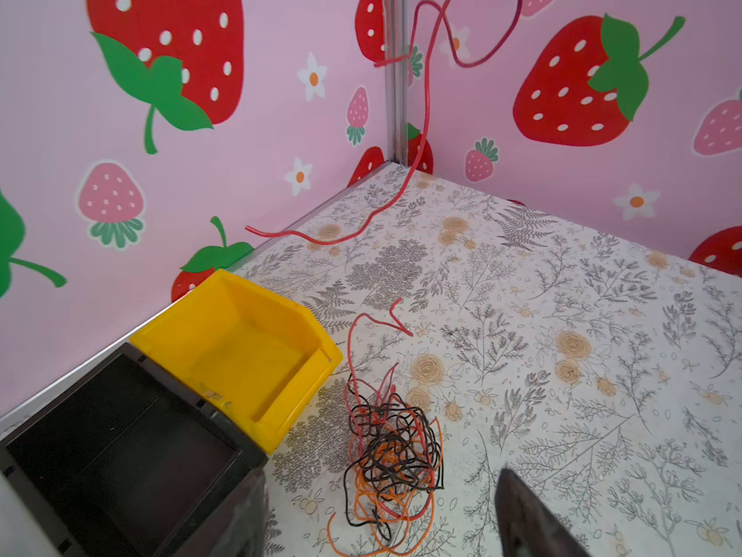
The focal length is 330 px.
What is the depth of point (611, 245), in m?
0.51
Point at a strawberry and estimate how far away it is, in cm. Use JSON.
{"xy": [586, 84], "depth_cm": 49.5}
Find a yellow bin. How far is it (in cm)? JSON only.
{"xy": [239, 342], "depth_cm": 42.0}
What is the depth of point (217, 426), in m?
0.28
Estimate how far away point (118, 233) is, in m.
0.41
